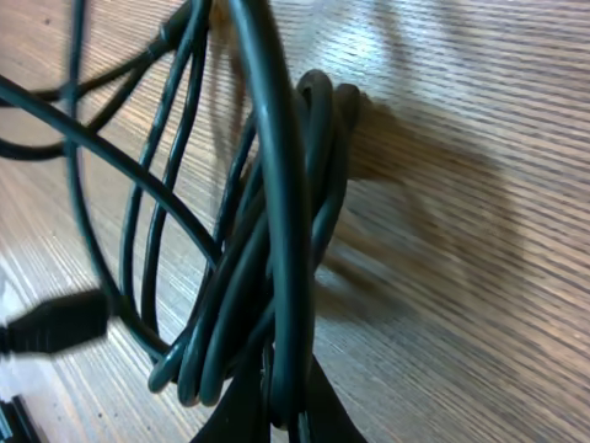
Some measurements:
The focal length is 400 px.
Query: Taking 50 centimetres as the threshold, is the point at (199, 423) beyond it from the camera?
Result: No
Query: Taking 20 centimetres as the threshold, is the point at (585, 347) beyond it from the camera?
Result: No
Query: Taking 9 centimetres as the threshold, is the point at (422, 417) beyond it from the camera?
Result: Yes
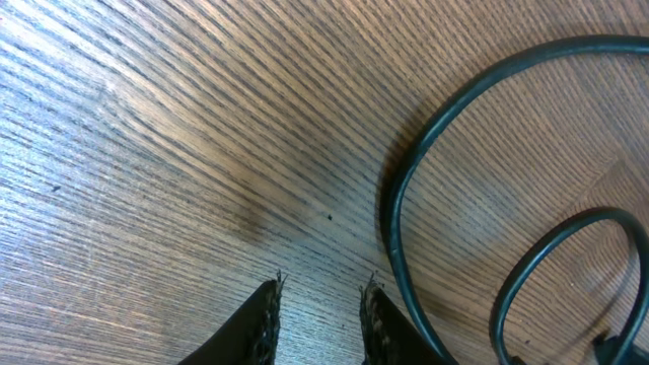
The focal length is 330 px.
Query: Taking 23 centimetres as the threshold, is the point at (138, 338) beyond it from the camera?
Result: No
Query: Taking 10 centimetres as the threshold, is the point at (253, 33) beyond it from the camera?
Result: No
Query: Taking 20 centimetres as the threshold, is the point at (348, 116) beyond it from the camera?
Result: No
